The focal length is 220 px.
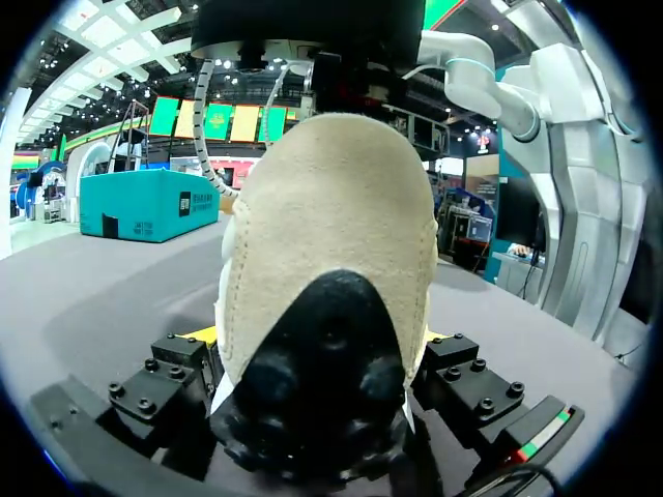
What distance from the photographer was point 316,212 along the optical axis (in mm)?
60

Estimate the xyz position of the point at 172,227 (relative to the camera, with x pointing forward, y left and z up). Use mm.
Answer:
(372, 313, 43)

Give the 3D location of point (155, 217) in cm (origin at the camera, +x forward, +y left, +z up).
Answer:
(31.7, 31.3, 5.6)

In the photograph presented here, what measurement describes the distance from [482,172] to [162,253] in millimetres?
5098

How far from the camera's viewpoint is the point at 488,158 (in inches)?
131.37

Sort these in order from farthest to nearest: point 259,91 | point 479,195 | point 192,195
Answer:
1. point 259,91
2. point 479,195
3. point 192,195

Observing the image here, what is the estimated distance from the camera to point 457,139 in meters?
4.04

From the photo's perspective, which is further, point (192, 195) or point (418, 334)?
point (192, 195)

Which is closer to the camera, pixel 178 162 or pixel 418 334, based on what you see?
pixel 418 334

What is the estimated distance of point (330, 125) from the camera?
0.06m

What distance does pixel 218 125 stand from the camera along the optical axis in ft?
13.73

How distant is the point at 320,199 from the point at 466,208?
4980 millimetres

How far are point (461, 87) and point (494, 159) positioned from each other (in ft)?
14.77

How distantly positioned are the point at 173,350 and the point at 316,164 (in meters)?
0.08

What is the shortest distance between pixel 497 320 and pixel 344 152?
254 millimetres

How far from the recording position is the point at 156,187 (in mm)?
304

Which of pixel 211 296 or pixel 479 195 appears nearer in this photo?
pixel 211 296

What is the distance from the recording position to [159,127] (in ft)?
11.67

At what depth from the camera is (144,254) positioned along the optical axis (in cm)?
26.3

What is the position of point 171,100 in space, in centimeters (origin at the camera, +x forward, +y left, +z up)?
(348.1, 378.2, 363.7)

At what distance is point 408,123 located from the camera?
7.110 ft

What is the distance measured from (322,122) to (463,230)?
4889 millimetres

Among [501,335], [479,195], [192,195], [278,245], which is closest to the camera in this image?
[278,245]
